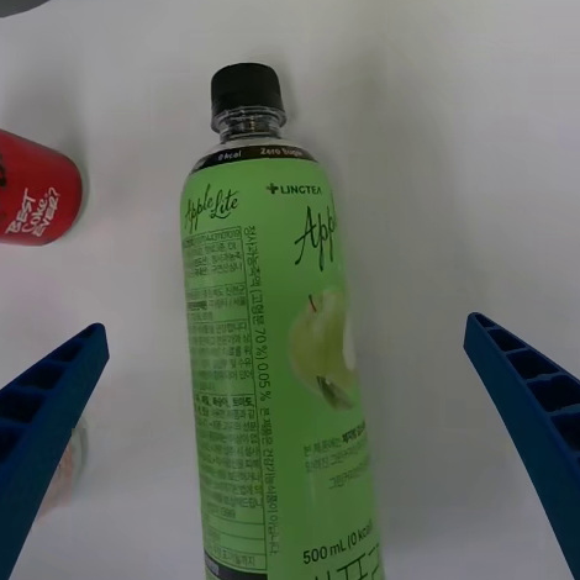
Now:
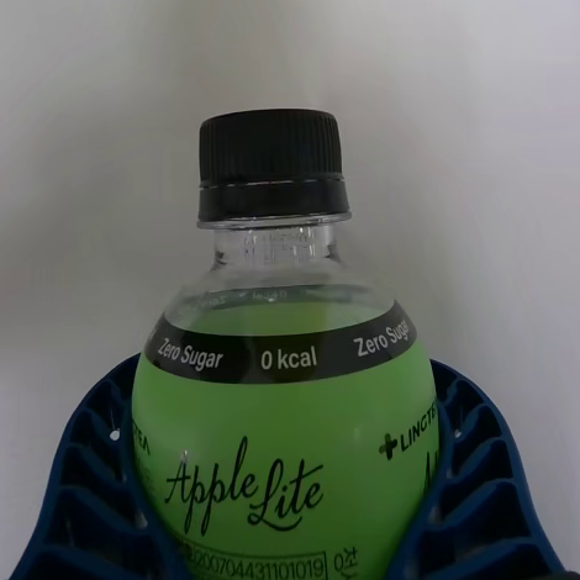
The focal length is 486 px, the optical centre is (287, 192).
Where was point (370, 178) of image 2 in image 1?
[353, 134]
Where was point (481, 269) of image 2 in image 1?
[418, 197]
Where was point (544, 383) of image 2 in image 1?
[453, 277]
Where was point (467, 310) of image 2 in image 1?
[405, 222]
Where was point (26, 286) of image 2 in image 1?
[151, 178]
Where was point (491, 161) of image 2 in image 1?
[432, 130]
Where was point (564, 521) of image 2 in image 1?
[455, 372]
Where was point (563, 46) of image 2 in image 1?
[489, 63]
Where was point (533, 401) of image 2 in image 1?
[443, 288]
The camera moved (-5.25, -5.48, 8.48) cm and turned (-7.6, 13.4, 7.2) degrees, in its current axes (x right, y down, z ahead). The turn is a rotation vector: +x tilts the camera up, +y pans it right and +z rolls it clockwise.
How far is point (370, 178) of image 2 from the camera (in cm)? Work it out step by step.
Same point in image 1: (353, 134)
Lens distortion: small
Without the rotation = (353, 134) rotated by (7.6, -13.4, -7.2) degrees = (227, 66)
Shift in x = 227 - 370 = -143 px
Pixels from centre = 227 - 287 = -60 px
Depth = (focal length * move right - pixels from centre * move ahead) / shift = (486 * (-5.25) - (-60) * 8.48) / (-143) = (-2551.5 - (-508.8)) / (-143) = -2042.7 / (-143) = 14.3 cm
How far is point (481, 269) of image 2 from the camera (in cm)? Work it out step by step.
Same point in image 1: (418, 197)
Lens distortion: small
Without the rotation = (418, 197) rotated by (7.6, -13.4, -7.2) degrees = (298, 124)
Shift in x = 298 - 481 = -183 px
Pixels from centre = 298 - 287 = 11 px
Depth = (focal length * move right - pixels from centre * move ahead) / shift = (486 * (-5.25) - 11 * 8.48) / (-183) = (-2551.5 - 93.28) / (-183) = -2644.78 / (-183) = 14.5 cm
